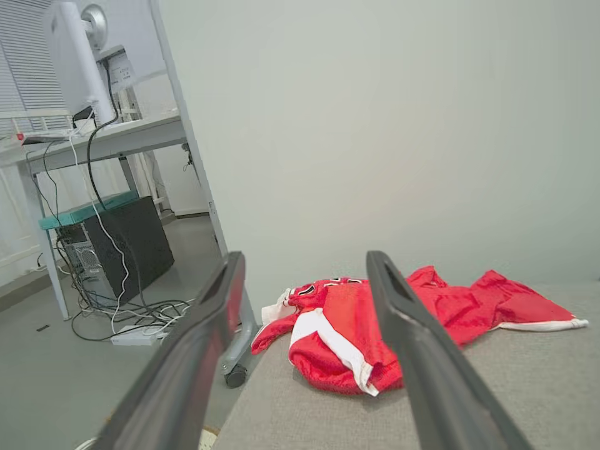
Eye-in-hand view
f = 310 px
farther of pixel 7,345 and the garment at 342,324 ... pixel 7,345
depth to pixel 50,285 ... 80.2 inches
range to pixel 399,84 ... 24.7 inches
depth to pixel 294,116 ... 28.2 inches
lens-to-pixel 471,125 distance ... 24.2 inches
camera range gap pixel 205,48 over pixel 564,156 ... 5.0 inches
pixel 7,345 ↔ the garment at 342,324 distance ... 72.0 inches
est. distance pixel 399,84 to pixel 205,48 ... 17.8 inches
